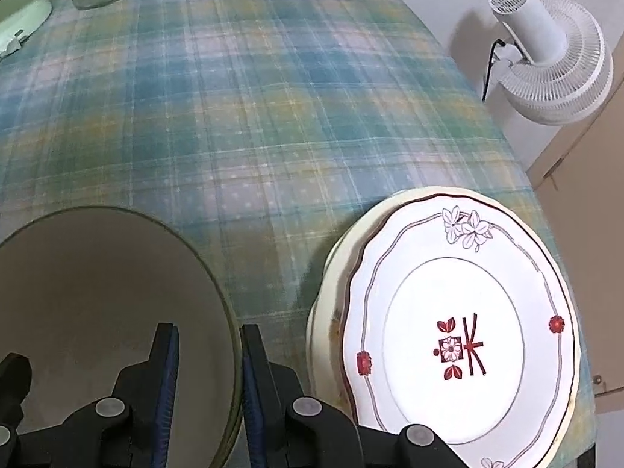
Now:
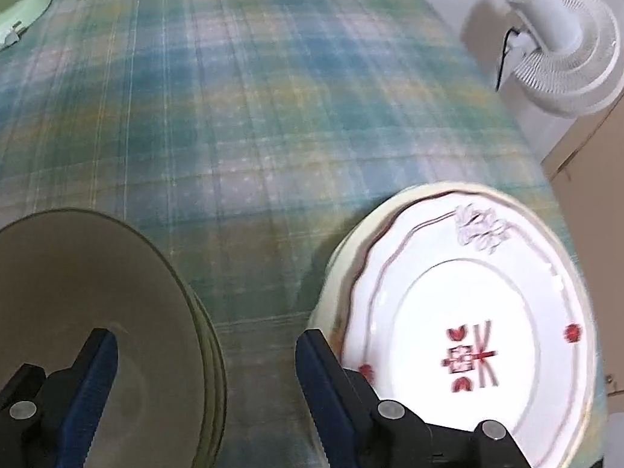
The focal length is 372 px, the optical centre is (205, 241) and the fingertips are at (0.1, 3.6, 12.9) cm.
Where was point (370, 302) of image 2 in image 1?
[365, 297]
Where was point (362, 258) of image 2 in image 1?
[357, 256]
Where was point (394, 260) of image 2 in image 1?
[386, 258]
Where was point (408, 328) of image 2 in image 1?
[401, 320]
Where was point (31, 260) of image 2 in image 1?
[53, 257]
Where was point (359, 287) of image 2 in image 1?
[355, 282]
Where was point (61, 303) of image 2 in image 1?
[80, 299]
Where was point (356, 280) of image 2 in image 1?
[352, 277]
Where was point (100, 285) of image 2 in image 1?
[120, 281]
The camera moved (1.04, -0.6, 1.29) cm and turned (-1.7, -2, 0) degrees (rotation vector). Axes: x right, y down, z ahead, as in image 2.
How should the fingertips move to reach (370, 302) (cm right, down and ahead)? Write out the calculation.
Match in image 1: (365, 297)
Lens distortion: too large to triangulate
Depth by eye ≈ 15.2 cm
Right of the camera ≈ 7.4 cm
Down from the camera ≈ 2.7 cm
Offset = (right, down, depth) − fingertips = (7.4, 2.7, 15.2) − (0.1, 3.6, 12.9) = (7.3, -0.9, 2.3) cm
Between the fingers? no
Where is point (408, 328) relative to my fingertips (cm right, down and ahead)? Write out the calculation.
Match in image 1: (401, 320)
Lens distortion: too large to triangulate
Depth by eye ≈ 16.6 cm
Right of the camera ≈ 10.4 cm
Down from the camera ≈ 4.4 cm
Offset = (right, down, depth) − fingertips = (10.4, 4.4, 16.6) − (0.1, 3.6, 12.9) = (10.3, 0.8, 3.7) cm
Between the fingers? no
